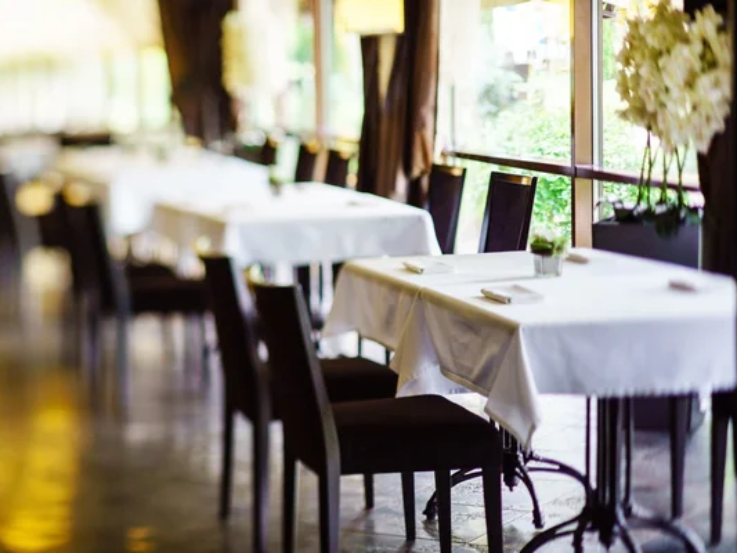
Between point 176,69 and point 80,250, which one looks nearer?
point 80,250

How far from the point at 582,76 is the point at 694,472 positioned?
1719mm

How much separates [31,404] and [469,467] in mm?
3687

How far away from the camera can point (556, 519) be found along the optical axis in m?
3.15

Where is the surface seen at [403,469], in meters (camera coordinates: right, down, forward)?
(0.09, 0.48, 3.19)

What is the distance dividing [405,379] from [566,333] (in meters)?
0.64

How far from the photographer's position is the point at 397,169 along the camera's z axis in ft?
20.3

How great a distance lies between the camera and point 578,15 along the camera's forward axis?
425 cm

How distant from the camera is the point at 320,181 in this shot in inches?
312

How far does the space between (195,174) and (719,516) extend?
6118 millimetres

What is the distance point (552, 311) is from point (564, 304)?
81mm

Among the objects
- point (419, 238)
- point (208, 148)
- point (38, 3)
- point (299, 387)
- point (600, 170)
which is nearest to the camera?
point (299, 387)

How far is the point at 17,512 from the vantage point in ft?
15.2

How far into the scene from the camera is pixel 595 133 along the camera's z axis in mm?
4191

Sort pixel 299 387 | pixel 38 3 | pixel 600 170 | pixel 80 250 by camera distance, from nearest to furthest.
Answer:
pixel 299 387, pixel 600 170, pixel 80 250, pixel 38 3

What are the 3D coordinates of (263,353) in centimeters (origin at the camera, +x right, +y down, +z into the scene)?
(-51, 37, 619)

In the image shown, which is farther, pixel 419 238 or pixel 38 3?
pixel 38 3

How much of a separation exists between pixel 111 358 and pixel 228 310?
3.47m

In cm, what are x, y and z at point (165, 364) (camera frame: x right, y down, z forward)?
(-112, 48, 709)

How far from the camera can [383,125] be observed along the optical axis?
252 inches

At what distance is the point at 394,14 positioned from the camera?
601cm

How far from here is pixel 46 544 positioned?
14.1 ft

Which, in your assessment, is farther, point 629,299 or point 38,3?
point 38,3
